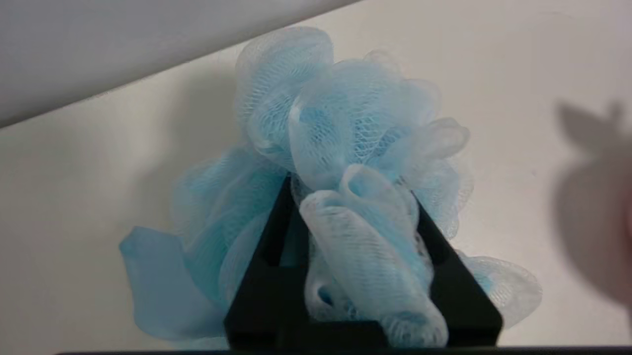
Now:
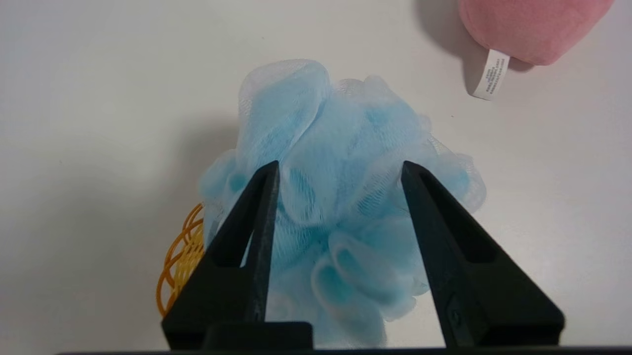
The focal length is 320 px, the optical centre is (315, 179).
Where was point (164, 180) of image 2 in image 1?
out of view
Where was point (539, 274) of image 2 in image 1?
out of view
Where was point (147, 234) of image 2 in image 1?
out of view
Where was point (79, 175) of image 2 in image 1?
out of view
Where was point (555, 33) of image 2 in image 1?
out of view
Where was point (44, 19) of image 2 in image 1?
out of view
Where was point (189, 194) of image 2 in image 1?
out of view
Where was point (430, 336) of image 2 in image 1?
out of view
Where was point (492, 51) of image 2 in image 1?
out of view
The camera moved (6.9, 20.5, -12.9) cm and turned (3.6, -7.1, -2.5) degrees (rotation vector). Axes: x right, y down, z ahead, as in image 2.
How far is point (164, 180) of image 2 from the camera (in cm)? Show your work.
Match in image 1: out of view, so can't triangulate
Depth: about 27.2 cm
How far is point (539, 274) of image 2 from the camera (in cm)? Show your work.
Match in image 1: out of view, so can't triangulate
Depth: about 25.8 cm
